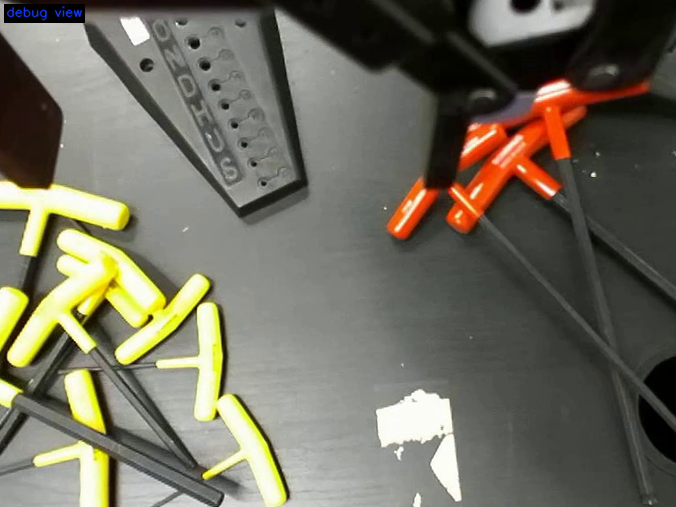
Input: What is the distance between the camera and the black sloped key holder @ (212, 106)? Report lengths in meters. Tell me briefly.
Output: Depth: 0.497 m.
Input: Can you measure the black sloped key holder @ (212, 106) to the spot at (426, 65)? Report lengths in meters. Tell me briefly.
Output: I'd say 0.417 m.
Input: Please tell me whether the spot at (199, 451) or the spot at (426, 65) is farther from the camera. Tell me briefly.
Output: Farther: the spot at (199, 451)
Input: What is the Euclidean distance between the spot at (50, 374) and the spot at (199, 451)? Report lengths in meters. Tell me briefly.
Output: 0.121 m
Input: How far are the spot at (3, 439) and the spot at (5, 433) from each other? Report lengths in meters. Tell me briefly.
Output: Somewhere around 0.005 m.
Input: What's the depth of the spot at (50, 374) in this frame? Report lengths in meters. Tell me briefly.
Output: I'd estimate 0.486 m.
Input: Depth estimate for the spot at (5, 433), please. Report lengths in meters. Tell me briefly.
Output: It's roughly 0.475 m from the lens.
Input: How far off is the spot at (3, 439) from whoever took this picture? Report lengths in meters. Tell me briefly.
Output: Somewhere near 0.476 m.
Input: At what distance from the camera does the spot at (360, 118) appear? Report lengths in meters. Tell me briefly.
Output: That's 0.512 m.
